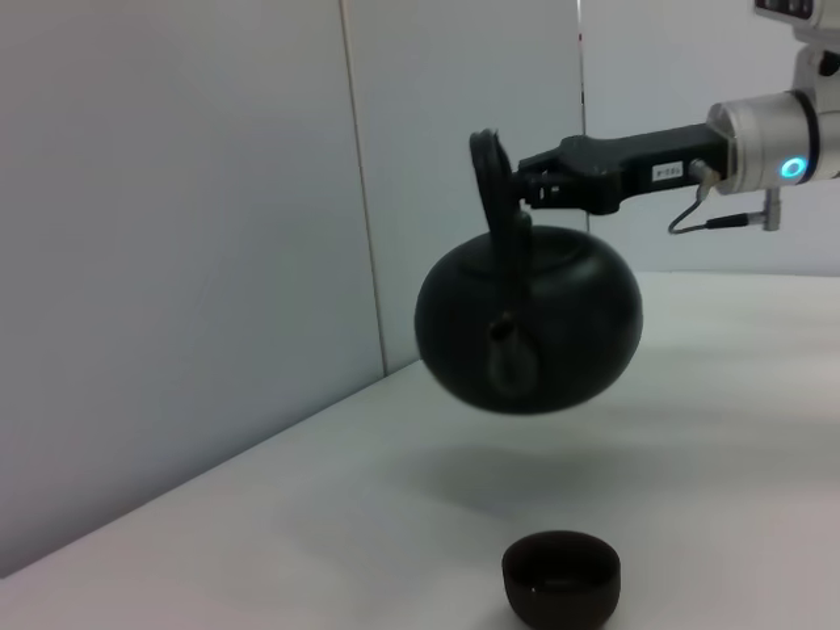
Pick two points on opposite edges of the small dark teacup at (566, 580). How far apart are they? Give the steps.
True span ~ 4.9 cm
Edges: (504, 580), (620, 580)
Span in pixels = 620 - 504 = 116 px
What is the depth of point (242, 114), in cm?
56.3
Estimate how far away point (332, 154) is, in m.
0.635
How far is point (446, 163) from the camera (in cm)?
75.0
